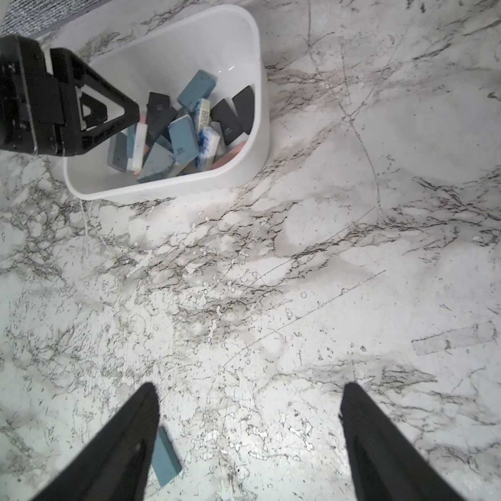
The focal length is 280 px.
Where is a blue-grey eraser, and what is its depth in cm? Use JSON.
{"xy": [165, 461], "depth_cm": 29.0}
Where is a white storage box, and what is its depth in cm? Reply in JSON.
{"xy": [212, 42], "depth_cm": 31.1}
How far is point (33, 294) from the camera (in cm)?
42.0
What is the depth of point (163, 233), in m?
0.346
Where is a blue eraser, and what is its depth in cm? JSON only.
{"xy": [198, 89], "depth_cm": 33.6}
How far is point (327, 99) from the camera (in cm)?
29.2
